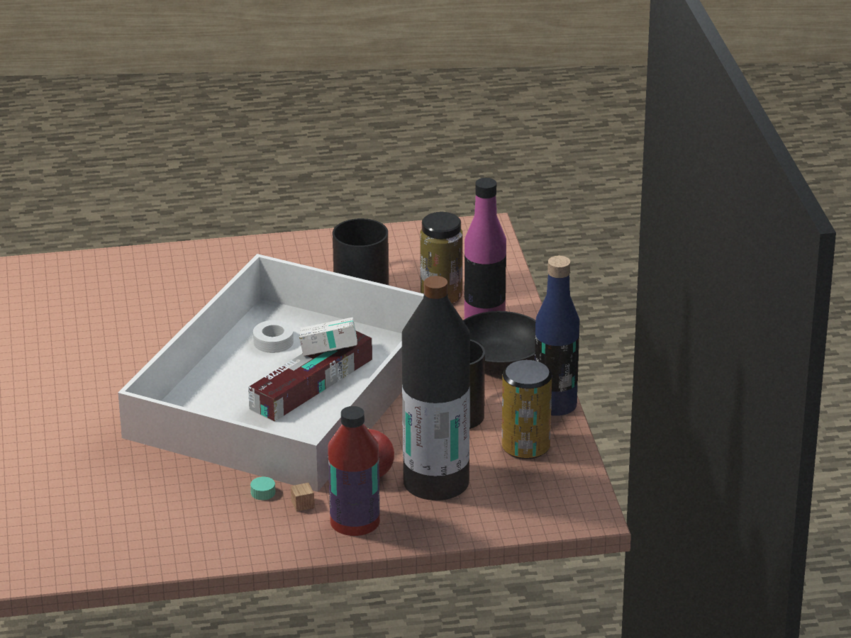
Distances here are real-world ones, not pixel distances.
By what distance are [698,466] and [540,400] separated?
0.514 meters

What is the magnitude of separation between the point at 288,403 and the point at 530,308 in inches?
17.38

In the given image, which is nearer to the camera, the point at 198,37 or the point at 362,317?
the point at 362,317

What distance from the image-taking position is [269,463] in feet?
11.423

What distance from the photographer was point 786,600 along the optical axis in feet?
11.439

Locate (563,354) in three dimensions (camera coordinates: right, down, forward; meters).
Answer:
(0.188, 0.049, 3.565)

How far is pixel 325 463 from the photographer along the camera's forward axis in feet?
11.397

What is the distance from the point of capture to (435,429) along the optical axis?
3.391 m

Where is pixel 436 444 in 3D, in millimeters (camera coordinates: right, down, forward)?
(14, 164, 3405)

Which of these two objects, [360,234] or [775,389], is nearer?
[775,389]

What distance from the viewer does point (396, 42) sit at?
6.559m

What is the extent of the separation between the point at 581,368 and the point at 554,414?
183.0 centimetres

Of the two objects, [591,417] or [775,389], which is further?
[591,417]

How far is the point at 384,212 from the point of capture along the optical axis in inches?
235.86

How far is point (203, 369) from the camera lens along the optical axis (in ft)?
12.186

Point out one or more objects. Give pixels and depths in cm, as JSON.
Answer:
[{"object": "box", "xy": [327, 337], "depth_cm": 366.1}, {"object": "can", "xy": [526, 409], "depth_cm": 348.3}]

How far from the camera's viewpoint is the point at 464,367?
3365 millimetres

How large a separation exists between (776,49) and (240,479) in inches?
134.80
